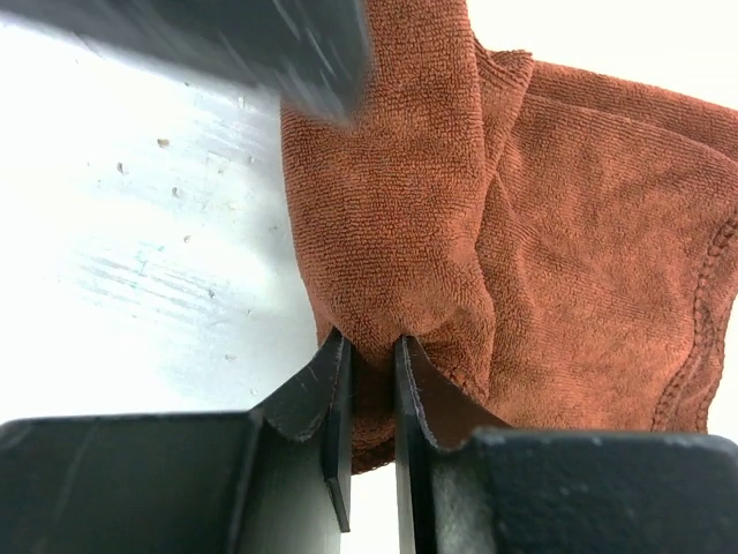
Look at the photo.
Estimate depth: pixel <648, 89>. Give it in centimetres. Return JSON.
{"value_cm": 16.3}
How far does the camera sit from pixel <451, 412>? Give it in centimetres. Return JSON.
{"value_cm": 8.0}
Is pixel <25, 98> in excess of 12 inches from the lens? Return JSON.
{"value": false}
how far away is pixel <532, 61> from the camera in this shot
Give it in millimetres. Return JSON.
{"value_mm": 141}
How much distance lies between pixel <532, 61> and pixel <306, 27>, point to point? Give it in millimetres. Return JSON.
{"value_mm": 98}
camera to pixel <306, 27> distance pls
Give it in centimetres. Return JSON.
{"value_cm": 7.0}
